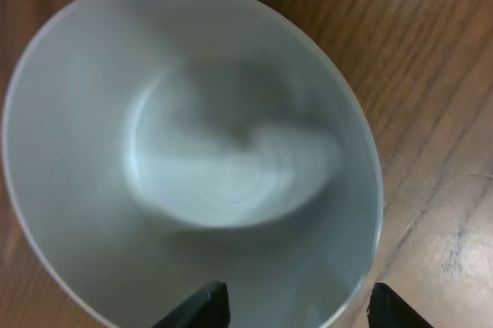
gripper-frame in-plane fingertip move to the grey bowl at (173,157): left: 5.2 centimetres; up: 2.2 centimetres
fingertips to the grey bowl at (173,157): 8.7 centimetres
